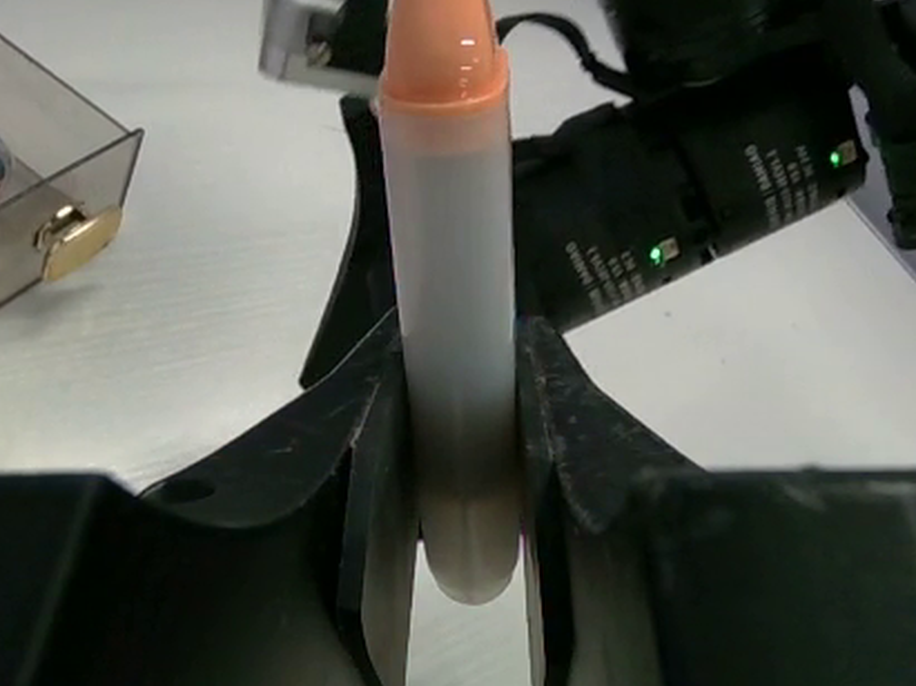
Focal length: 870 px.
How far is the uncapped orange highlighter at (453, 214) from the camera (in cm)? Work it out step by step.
Actual size ≈ 1.4 cm
Endpoints: (388, 217), (510, 213)
Apparent size = √((510 - 388)² + (217 - 213)²) = 122 px
Distance from the camera = focal length · actual size / apparent size = 870 · 1.4 / 122 = 10.0 cm
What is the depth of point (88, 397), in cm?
34.0
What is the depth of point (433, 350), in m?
0.103
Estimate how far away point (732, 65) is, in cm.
23.4
